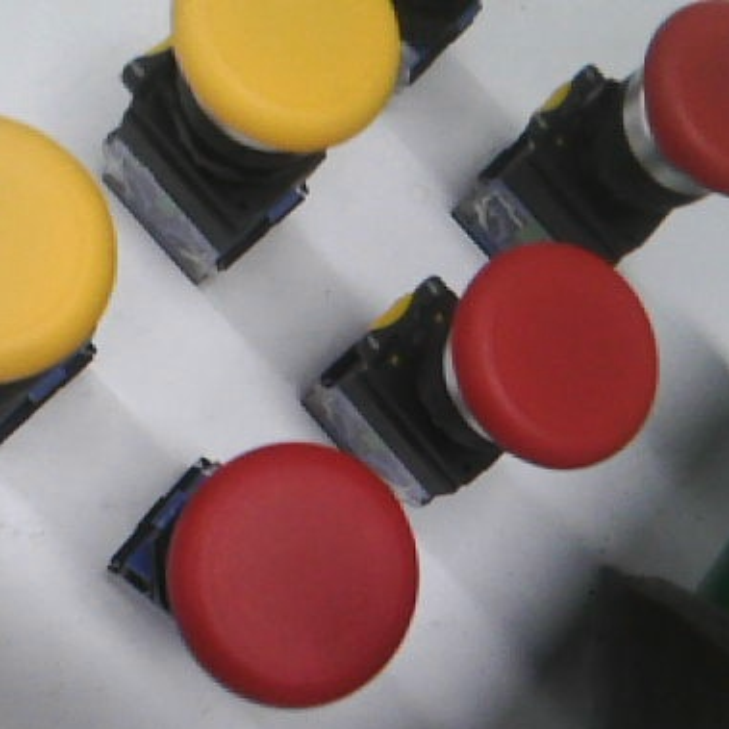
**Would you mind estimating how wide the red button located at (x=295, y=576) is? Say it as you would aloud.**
Four centimetres.

